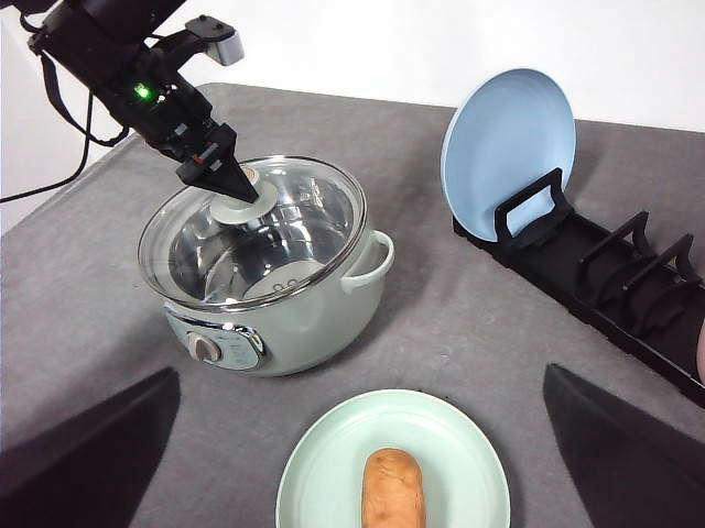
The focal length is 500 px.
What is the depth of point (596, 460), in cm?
9.4
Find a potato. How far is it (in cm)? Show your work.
Position in the image: (393, 486)
Edges: (362, 487), (422, 487)
Apparent size = 422 - 362 = 60 px
True size ~ 4.9 cm
Distance = focal length * true size / apparent size = 500 * 4.9 / 60 = 40.8 cm
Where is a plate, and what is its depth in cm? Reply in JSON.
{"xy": [321, 474], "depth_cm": 46.9}
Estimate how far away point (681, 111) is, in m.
0.721
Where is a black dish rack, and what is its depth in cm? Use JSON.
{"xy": [600, 281], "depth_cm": 54.8}
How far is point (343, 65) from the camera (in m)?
0.939
